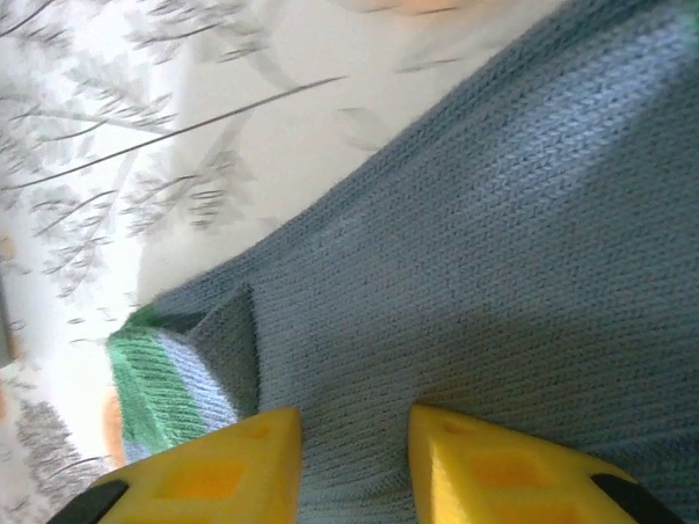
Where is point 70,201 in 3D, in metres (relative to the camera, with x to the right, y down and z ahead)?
(-0.087, -0.019, 0.140)

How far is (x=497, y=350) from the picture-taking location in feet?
0.276

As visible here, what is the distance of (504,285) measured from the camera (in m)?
0.081

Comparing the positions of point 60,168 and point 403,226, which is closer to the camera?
point 403,226

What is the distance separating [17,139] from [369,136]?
0.422 ft

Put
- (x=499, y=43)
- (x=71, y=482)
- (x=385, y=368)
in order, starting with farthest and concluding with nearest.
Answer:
(x=71, y=482), (x=385, y=368), (x=499, y=43)

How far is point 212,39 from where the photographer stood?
100 mm

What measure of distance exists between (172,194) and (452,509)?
3.79 inches

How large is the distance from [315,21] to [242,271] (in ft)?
0.184

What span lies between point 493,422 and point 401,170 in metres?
0.051

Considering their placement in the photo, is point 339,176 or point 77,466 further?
point 77,466

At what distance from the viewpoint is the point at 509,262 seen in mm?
80

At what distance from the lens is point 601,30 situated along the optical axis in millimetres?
66

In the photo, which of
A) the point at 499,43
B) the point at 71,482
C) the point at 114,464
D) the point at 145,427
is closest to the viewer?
the point at 499,43

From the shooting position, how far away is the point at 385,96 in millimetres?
83

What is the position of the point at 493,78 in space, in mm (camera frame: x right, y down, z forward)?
(23, -30, 73)

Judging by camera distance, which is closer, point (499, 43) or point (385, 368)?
point (499, 43)

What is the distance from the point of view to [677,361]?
0.234ft

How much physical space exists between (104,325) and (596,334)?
0.140 meters

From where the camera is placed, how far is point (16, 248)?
0.535 ft

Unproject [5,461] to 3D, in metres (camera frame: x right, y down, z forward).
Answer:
(-0.163, 0.094, 0.214)

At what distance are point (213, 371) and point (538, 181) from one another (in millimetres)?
87

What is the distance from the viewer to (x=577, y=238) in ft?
0.244
